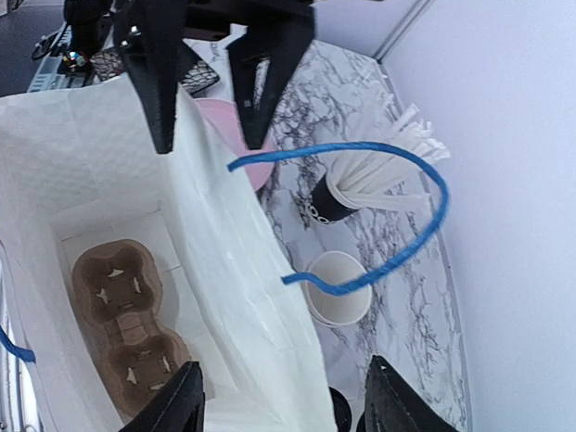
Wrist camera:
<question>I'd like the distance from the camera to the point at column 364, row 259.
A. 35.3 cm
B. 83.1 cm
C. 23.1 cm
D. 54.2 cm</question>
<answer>D. 54.2 cm</answer>
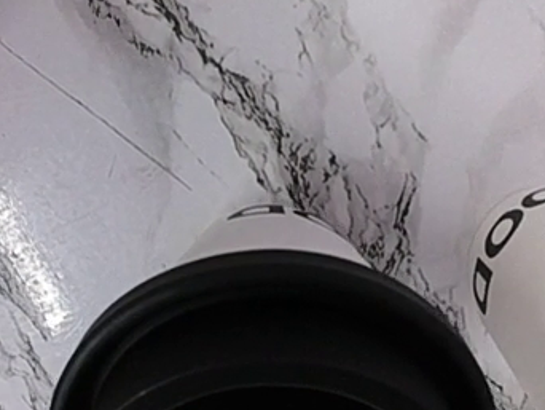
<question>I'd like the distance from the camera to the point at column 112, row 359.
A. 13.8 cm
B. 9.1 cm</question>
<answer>B. 9.1 cm</answer>
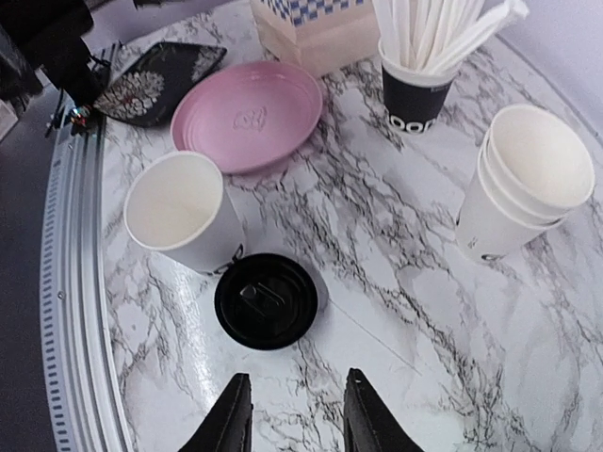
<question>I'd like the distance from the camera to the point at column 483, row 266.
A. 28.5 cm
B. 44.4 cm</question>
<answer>A. 28.5 cm</answer>
